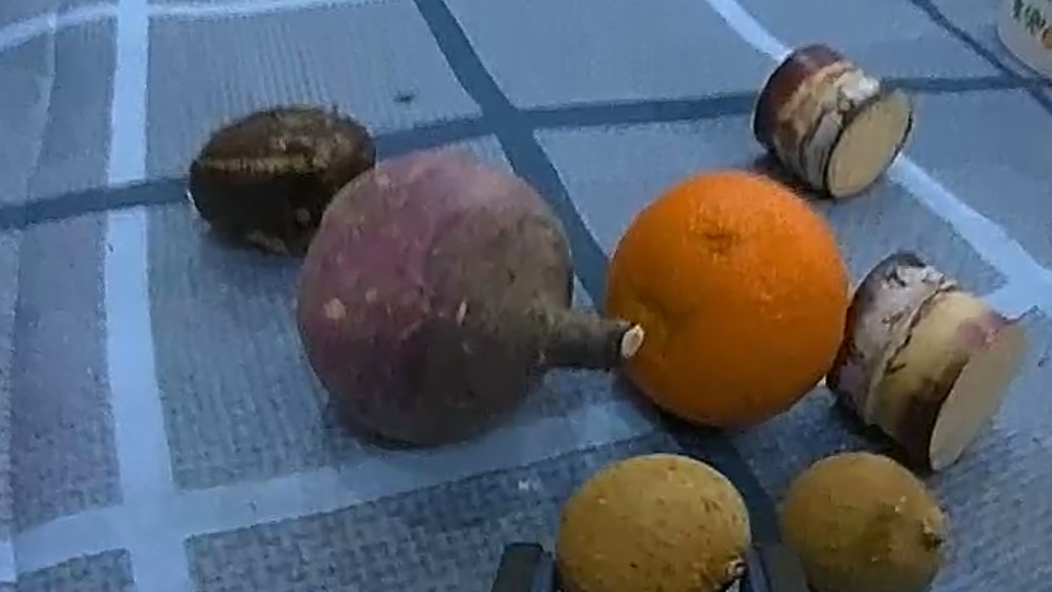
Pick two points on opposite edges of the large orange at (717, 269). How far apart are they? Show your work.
Real span ~ 4.6 cm
Opposite edges: (685, 180), (772, 415)
Span in the image = sqrt((772 - 685)**2 + (415 - 180)**2) = 251 px
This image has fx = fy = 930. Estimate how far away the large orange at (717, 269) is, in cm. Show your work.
Distance from the camera = focal length * real span / span in the image = 930 * 4.6 / 251 = 17.0 cm
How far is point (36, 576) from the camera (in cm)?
13.4
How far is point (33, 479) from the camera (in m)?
0.15
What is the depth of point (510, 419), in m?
0.18
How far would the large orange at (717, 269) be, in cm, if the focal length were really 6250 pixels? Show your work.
Distance from the camera = focal length * real span / span in the image = 6250 * 4.6 / 251 = 114.5 cm
